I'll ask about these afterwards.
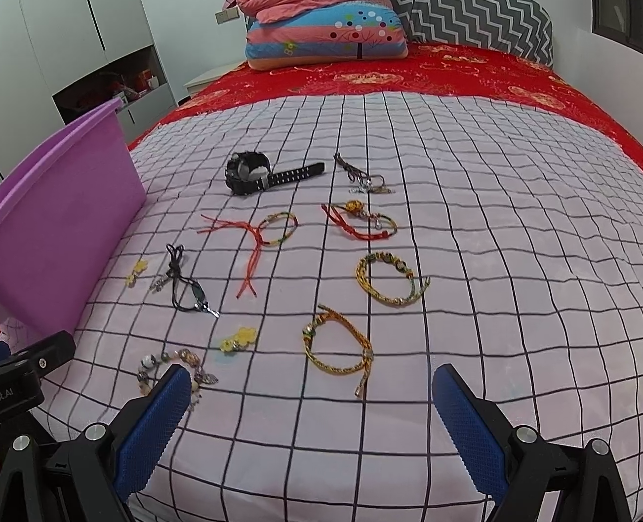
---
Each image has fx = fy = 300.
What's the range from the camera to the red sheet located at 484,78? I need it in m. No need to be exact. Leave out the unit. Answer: 0.83
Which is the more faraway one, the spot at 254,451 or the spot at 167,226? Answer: spot at 167,226
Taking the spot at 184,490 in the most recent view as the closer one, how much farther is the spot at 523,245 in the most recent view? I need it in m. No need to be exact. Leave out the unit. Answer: 0.12
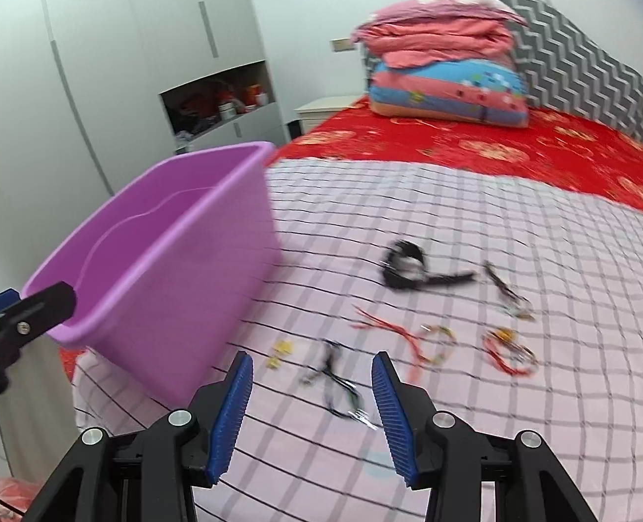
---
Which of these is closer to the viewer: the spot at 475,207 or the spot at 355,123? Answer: spot at 475,207
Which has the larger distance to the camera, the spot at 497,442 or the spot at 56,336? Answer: spot at 56,336
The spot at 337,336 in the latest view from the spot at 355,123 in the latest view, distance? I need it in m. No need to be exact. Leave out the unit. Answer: 1.02
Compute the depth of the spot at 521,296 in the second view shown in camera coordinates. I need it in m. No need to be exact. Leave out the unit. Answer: 0.35
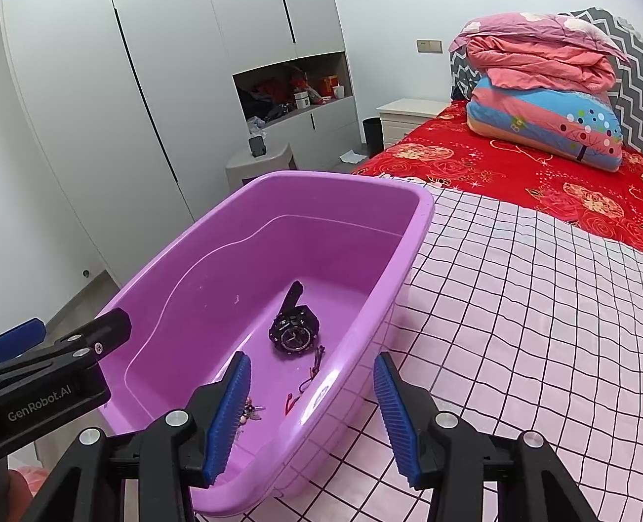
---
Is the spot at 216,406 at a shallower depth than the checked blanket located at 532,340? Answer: Yes.
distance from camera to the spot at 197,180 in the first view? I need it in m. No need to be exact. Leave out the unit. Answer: 0.45
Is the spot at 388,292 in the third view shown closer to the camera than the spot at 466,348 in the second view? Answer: Yes.
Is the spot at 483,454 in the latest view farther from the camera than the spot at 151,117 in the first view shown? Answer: No.
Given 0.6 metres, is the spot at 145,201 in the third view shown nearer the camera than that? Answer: No.
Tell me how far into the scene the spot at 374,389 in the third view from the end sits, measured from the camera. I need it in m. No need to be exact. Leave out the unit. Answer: 0.21
